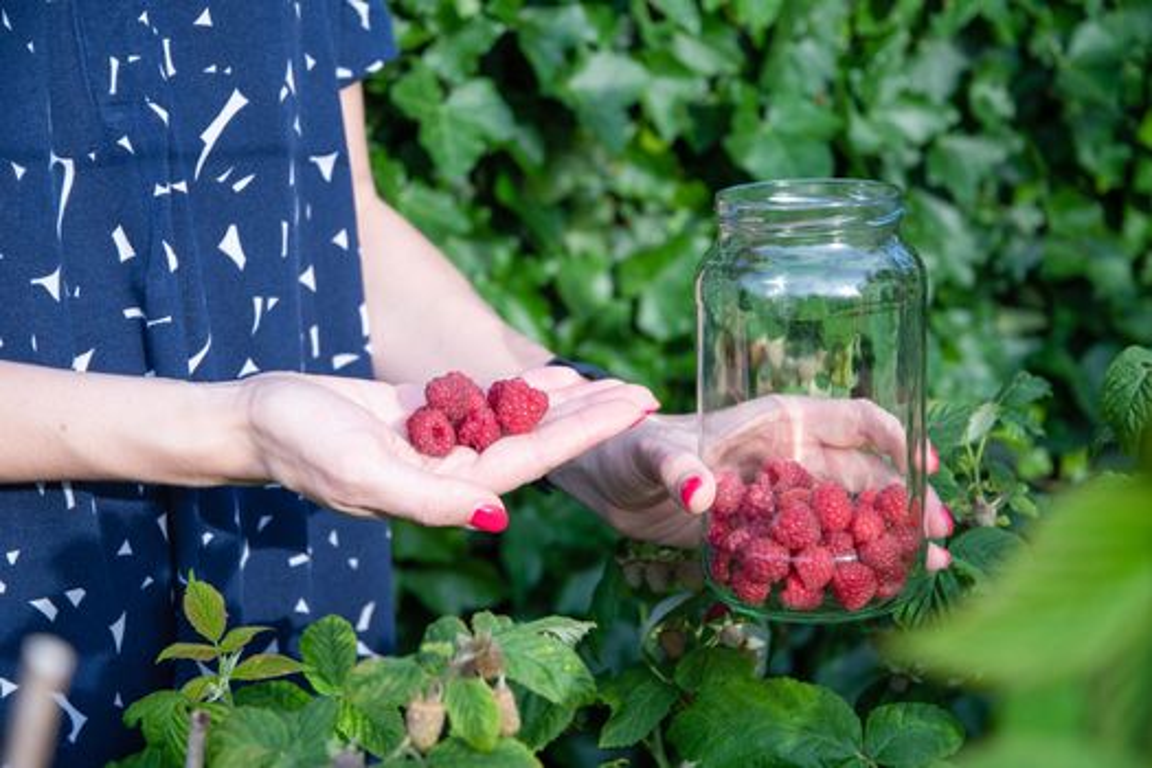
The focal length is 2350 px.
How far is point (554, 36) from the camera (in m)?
1.511
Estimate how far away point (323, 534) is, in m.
1.141
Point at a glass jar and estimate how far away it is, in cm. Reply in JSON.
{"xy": [810, 400], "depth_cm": 105.4}
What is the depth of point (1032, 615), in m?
0.532
